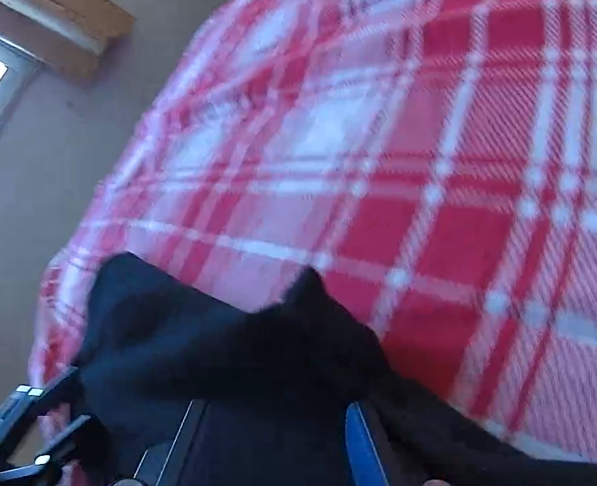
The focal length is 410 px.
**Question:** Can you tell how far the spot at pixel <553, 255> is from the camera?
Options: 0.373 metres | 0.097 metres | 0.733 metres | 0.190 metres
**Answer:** 0.097 metres

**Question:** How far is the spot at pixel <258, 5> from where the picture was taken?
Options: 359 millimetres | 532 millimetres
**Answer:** 359 millimetres

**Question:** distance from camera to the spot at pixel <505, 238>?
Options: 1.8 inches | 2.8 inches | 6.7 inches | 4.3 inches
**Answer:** 4.3 inches

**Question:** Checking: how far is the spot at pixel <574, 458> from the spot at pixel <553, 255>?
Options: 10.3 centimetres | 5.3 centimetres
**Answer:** 5.3 centimetres

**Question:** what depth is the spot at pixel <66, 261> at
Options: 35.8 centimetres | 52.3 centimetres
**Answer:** 35.8 centimetres

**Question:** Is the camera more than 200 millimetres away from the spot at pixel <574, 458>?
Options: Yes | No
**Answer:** No

